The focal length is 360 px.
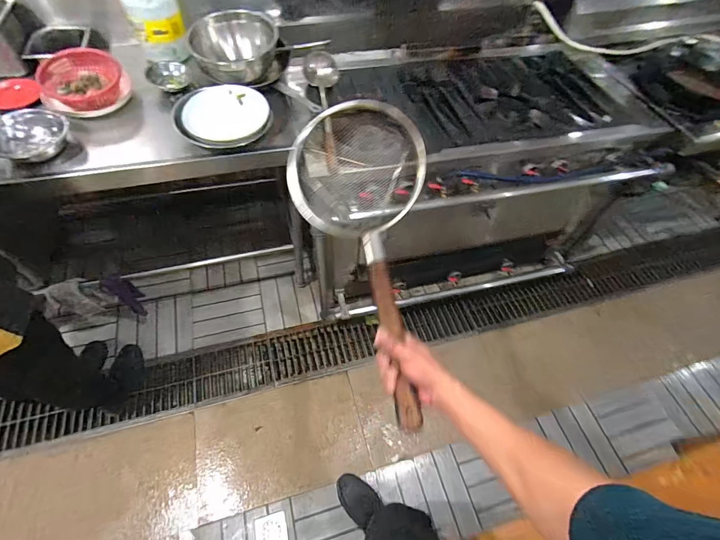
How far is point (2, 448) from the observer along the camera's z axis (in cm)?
124.1

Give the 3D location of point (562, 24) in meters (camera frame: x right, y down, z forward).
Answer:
(0.838, -1.019, 1.481)

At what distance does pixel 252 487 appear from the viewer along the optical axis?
1.242 meters

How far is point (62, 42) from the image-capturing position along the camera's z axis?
105.7 cm

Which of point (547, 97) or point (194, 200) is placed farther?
point (194, 200)

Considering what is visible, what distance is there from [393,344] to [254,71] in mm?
915

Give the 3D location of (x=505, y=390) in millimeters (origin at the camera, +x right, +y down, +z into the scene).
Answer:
(630, 522, 1547)

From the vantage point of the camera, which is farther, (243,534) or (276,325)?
(276,325)

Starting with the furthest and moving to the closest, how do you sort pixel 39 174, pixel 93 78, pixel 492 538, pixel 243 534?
pixel 243 534 → pixel 93 78 → pixel 39 174 → pixel 492 538

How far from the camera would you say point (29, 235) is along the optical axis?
1409 mm

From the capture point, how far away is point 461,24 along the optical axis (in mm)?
1378

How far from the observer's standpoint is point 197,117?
0.957 m

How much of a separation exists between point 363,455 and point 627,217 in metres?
1.696

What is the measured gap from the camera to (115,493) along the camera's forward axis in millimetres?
1203

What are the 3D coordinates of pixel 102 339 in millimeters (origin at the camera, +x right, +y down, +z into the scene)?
(-1039, 282, 1444)

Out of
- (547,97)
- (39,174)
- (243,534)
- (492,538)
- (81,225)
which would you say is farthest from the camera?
(81,225)

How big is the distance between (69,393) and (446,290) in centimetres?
155.1

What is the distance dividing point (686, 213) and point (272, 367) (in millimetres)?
2230

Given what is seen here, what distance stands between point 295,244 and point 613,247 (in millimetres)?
1624

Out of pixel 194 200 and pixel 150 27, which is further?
pixel 194 200

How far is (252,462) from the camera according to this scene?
128.1 cm

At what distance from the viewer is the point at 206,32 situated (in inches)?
39.94

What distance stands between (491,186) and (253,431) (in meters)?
1.220
